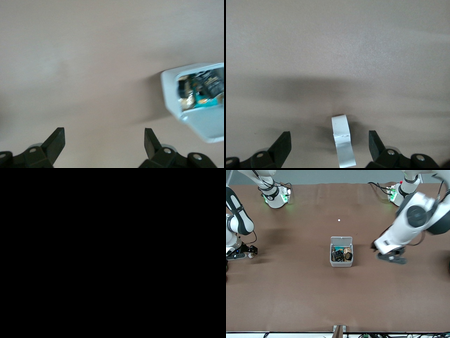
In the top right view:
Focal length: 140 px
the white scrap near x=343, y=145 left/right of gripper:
Right
